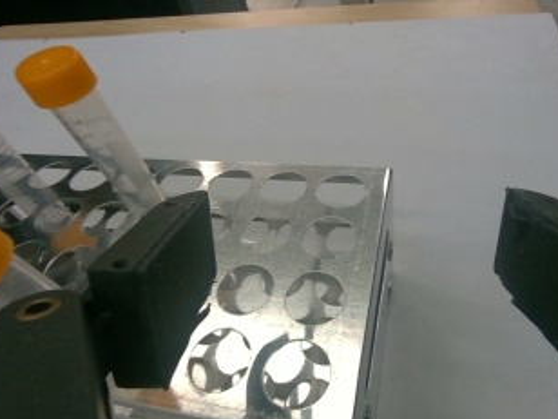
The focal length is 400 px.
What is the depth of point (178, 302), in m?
0.080
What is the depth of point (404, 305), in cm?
20.2
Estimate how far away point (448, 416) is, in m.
0.166
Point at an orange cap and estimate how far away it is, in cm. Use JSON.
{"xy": [55, 73], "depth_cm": 12.5}
